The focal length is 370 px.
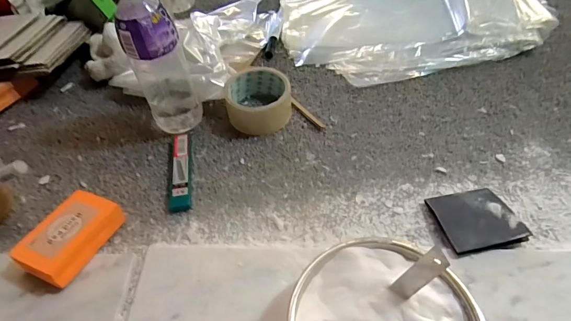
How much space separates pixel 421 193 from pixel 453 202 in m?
0.036

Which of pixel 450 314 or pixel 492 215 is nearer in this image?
pixel 450 314

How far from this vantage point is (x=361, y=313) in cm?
29.1

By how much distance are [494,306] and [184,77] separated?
1.357 ft

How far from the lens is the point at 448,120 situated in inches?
19.92

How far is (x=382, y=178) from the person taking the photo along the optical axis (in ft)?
1.463

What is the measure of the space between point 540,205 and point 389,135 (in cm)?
18.6

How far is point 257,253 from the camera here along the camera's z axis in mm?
380

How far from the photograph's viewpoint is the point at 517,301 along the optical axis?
1.108 feet

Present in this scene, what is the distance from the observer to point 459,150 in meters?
0.470

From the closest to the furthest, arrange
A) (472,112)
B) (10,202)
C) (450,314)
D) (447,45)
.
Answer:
(450,314) < (10,202) < (472,112) < (447,45)

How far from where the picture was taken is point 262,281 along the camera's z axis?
36.0 centimetres

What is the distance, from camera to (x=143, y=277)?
1.218 feet

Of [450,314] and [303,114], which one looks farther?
[303,114]

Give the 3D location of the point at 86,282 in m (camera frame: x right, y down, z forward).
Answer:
(-0.198, 0.122, 0.368)

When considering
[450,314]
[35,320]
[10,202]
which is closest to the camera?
[450,314]

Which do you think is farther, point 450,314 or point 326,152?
point 326,152

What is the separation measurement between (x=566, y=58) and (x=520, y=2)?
4.89 inches

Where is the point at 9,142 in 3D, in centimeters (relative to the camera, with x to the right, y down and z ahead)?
(-38.0, -2.5, 50.7)

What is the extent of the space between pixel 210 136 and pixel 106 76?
20.8cm

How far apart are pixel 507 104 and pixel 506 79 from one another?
0.057m

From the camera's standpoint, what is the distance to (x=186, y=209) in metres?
0.429

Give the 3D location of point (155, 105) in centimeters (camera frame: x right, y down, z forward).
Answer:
(-17.6, -7.5, 50.0)
